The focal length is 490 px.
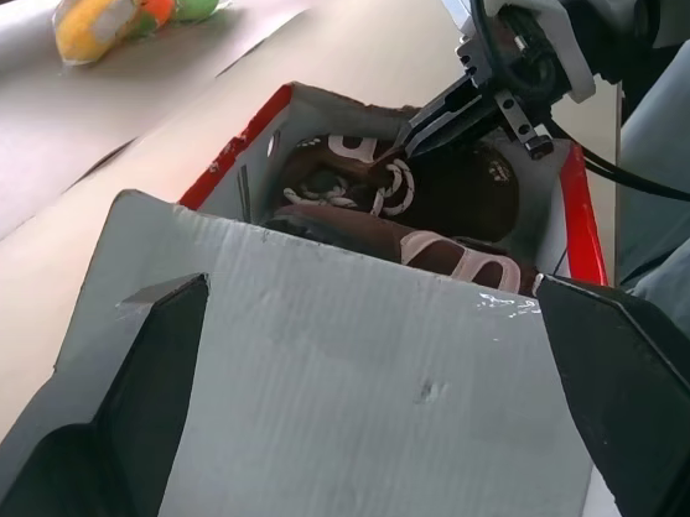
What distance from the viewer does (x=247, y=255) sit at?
0.587 feet

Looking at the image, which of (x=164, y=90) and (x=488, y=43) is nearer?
(x=488, y=43)

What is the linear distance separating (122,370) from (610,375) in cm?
7.4

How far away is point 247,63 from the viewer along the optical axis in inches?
18.44

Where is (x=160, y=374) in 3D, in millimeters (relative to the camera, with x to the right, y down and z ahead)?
(-29, 18, 74)

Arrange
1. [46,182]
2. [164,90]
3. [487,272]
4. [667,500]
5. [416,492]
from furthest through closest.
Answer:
[164,90] → [46,182] → [487,272] → [416,492] → [667,500]

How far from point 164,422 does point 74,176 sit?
31.4 cm

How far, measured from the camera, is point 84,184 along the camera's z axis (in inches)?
12.88

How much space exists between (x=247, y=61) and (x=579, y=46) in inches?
12.76

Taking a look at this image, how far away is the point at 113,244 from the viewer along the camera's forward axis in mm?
180

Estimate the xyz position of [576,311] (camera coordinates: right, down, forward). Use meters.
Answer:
(0.043, 0.010, 0.090)

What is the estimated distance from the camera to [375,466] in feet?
0.51

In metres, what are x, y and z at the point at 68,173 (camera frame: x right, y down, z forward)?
(-0.193, -0.059, 0.333)

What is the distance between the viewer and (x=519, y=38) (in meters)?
0.23

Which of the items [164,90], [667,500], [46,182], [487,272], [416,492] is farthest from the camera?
[164,90]

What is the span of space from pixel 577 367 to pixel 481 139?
202 mm

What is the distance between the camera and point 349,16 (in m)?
0.58

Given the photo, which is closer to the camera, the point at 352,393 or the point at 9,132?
the point at 352,393

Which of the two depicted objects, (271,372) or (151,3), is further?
(151,3)

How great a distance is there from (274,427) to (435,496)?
56 millimetres

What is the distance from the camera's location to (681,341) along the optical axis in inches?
2.80

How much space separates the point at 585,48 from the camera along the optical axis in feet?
0.81

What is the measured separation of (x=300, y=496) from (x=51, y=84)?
1.361ft
